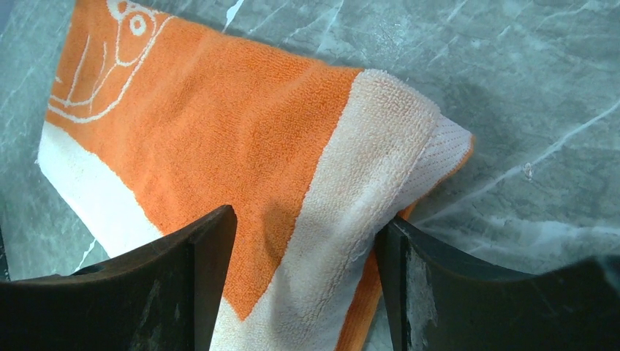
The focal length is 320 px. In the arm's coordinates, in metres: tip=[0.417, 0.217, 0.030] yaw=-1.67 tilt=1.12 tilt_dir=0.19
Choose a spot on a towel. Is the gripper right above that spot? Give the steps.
Towel: at (201, 121)
Spot straight below the gripper: (303, 213)
Offset right in the picture ~ -0.069 m
Offset up in the picture ~ 0.056 m
Picture right, in the arm's axes = (cos(yaw), sin(yaw)) = (cos(-1.67), sin(-1.67)) = (-0.099, -0.995)
Picture up, in the arm's axes = (-sin(yaw), cos(yaw)) = (0.995, -0.099)
Move = offset right * picture right + offset up * picture up = -0.069 * (-0.099, -0.995) + 0.056 * (0.995, -0.099) = (0.063, 0.063) m
Goal = tip + move = (0.417, 0.217) + (0.063, 0.063) = (0.480, 0.280) m
Length of the move = sqrt(0.063**2 + 0.063**2) = 0.089 m
Lined up (within 0.02 m)? 0.089 >= 0.02, so no
